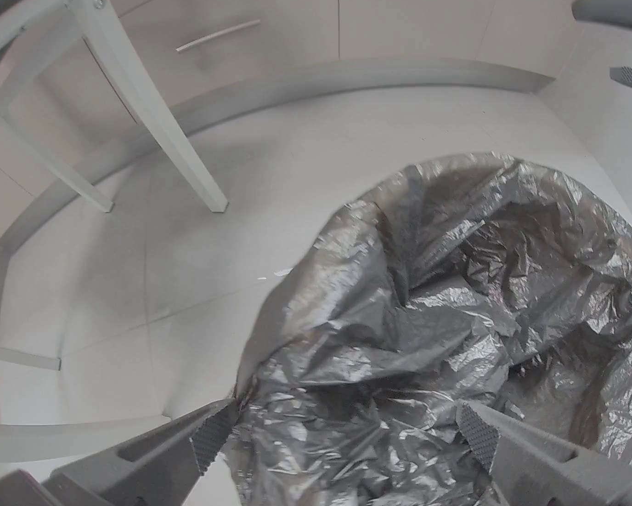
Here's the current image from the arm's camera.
As far as I can tell, point x=429, y=221 is 127 millimeters from the camera.
The distance from the camera to point x=222, y=142 is 529 millimeters.
As far as I can tell, point x=137, y=291 is 379 millimeters from the camera.
Taking depth into account, point x=222, y=142 and point x=192, y=178 are 232 millimeters apart.
The depth of point x=139, y=166 is 542 millimeters.
From the camera's viewpoint, the closer of point x=196, y=209 and point x=192, y=178 is point x=192, y=178.
The distance from the camera to point x=127, y=258 comes out to 415 millimeters.
